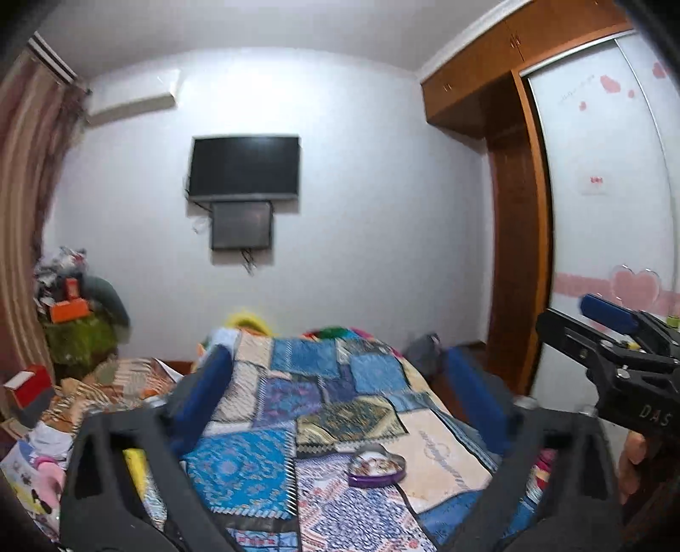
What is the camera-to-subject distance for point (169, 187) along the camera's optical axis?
1.391 metres

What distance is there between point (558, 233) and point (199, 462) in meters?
1.584

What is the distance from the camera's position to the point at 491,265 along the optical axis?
6.913ft

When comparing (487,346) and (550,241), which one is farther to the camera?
(487,346)

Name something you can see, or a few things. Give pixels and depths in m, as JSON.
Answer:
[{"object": "bed", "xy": [322, 382], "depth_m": 0.818}, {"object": "purple heart-shaped tin", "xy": [376, 466], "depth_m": 0.354}]

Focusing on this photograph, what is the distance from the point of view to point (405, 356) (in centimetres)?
175.2

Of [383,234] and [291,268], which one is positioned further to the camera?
[383,234]

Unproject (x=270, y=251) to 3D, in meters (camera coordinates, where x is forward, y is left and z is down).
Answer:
(1.632, 0.447, -0.140)

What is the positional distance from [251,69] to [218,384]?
85.31 inches

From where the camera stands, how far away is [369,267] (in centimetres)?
183.5

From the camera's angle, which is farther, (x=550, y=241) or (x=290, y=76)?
(x=290, y=76)

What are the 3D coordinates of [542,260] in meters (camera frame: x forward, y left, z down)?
(1.010, -0.994, -0.062)

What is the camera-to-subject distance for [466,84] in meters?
1.315

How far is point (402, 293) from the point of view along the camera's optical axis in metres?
1.934

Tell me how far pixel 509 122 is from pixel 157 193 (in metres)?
2.699

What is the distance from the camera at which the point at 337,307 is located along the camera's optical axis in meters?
1.795

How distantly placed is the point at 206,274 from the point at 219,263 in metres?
0.113

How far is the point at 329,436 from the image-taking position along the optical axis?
461 mm
